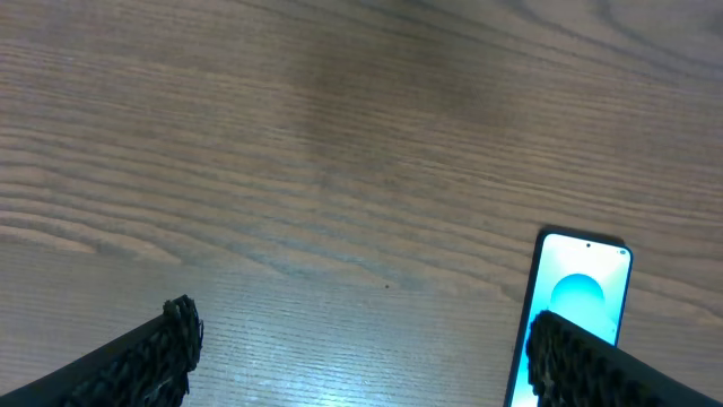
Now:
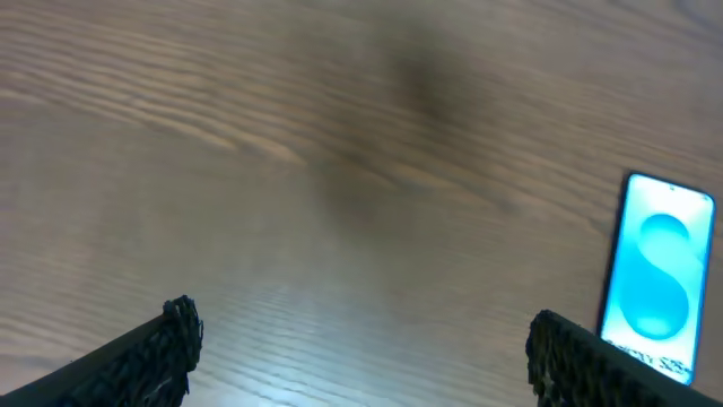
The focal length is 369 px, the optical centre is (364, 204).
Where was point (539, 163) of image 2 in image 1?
[445, 229]
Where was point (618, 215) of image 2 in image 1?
[531, 277]
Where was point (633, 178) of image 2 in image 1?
[547, 237]
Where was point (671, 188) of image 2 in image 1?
[588, 244]
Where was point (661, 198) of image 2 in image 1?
[576, 257]
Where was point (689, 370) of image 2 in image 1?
out of view
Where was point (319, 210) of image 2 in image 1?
[201, 313]
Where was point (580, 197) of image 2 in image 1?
[491, 262]
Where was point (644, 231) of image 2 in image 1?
[557, 293]
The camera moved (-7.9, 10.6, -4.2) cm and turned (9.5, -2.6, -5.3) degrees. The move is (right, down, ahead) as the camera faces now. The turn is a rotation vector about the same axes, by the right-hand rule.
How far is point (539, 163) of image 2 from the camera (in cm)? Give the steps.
Same point in image 1: (445, 229)
Lens distortion: small
Without the rotation = (445, 229) rotated by (-9.5, 2.6, 5.3) degrees = (460, 301)
Parallax in y = 301 − 163 = 138 px
Pixels from centre = 301 − 204 = 97 px
Depth = (focal length × move down − pixels from centre × move ahead) ÷ parallax = (369 × 10.6 − 97 × (-4.2)) ÷ 138 = (3911.4 − (-407.4)) ÷ 138 = 4318.8 ÷ 138 = 31.3 cm
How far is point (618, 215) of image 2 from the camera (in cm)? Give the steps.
Same point in image 1: (531, 277)
Lens distortion: small
Without the rotation = (531, 277) rotated by (-9.5, 2.6, 5.3) degrees = (550, 363)
Parallax in y = 363 − 215 = 148 px
Pixels from centre = 363 − 204 = 159 px
Depth = (focal length × move down − pixels from centre × move ahead) ÷ parallax = (369 × 10.6 − 159 × (-4.2)) ÷ 148 = (3911.4 − (-667.8)) ÷ 148 = 4579.2 ÷ 148 = 30.9 cm
